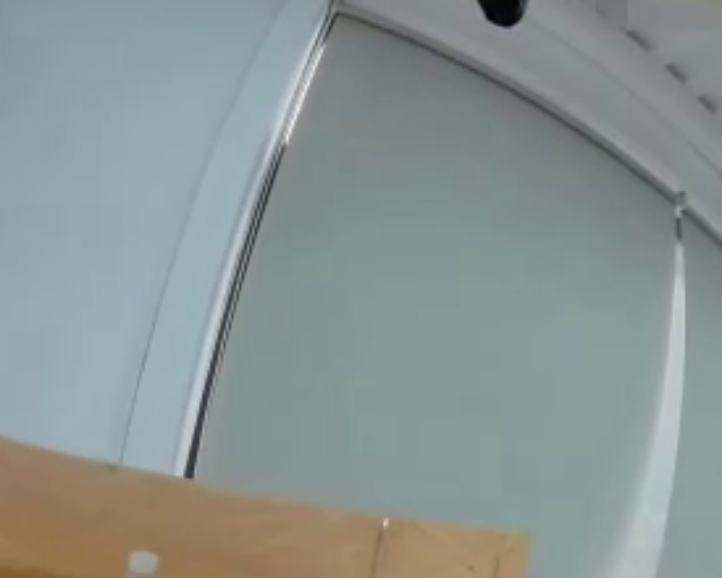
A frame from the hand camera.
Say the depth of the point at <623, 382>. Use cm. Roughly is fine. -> Around 132 centimetres
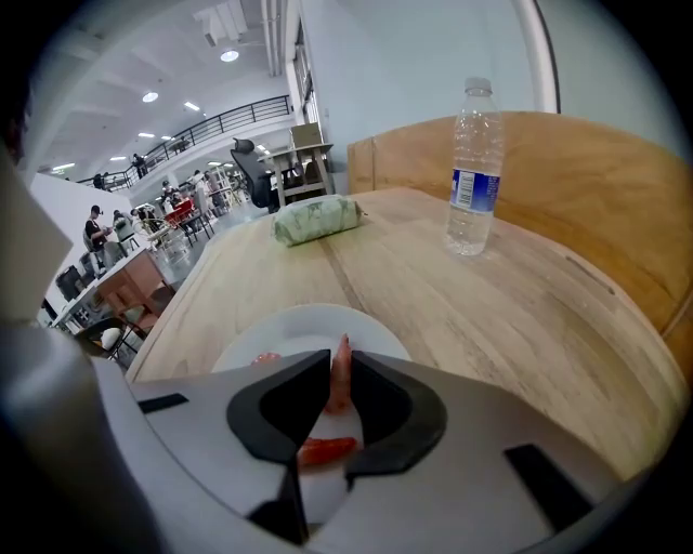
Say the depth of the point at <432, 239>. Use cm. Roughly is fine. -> Around 25 centimetres
